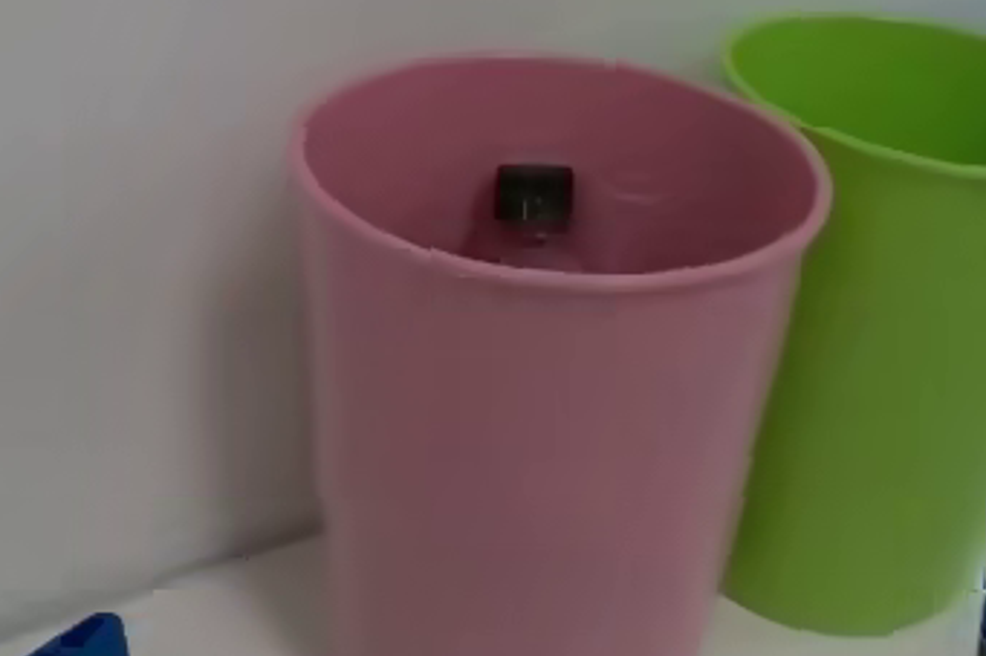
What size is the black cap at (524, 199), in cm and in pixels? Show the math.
True size: about 2.7 cm
Edge pixels: (495, 199), (571, 199)
Size in pixels = 571 - 495 = 76 px
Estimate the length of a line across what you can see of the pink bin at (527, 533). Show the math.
True size: about 14.3 cm
Edge pixels: (313, 363), (742, 484)
Size in pixels = sqrt((742 - 313)^2 + (484 - 363)^2) = 446 px
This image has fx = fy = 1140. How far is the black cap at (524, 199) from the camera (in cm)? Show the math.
Depth = focal length * true size / size in pixels = 1140 * 2.7 / 76 = 40.5 cm
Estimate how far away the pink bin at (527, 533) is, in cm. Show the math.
Depth = focal length * true size / size in pixels = 1140 * 14.3 / 446 = 36.6 cm
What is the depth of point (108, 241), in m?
0.395
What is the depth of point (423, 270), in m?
0.288
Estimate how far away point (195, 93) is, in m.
0.385
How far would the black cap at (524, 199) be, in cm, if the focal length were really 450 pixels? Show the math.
Depth = focal length * true size / size in pixels = 450 * 2.7 / 76 = 16.0 cm
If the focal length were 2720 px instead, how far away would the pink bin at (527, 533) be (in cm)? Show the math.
Depth = focal length * true size / size in pixels = 2720 * 14.3 / 446 = 87.2 cm
